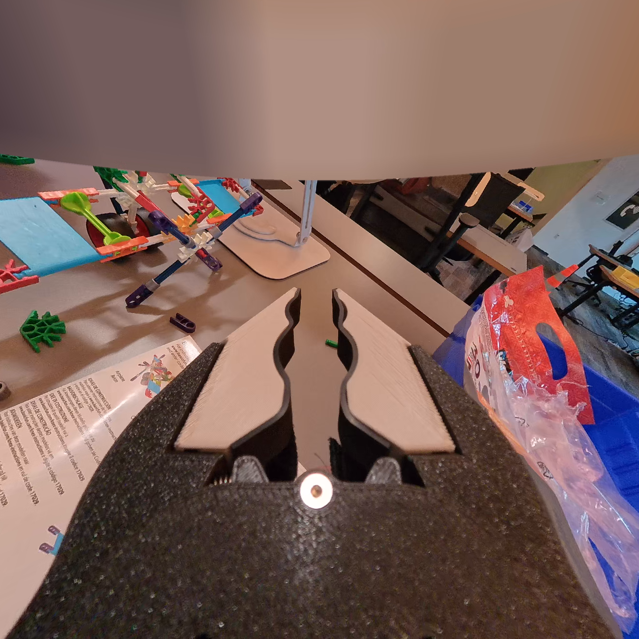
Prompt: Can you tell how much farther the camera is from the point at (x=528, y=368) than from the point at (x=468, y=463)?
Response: 10 inches.

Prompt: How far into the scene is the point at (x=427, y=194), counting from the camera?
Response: 50 inches.

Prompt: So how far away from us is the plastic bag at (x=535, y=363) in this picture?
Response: 12 inches.

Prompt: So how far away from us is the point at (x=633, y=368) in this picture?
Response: 127 inches.

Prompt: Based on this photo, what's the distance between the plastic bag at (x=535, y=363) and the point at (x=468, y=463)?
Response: 13 inches.

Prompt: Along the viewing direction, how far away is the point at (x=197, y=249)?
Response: 10 inches.

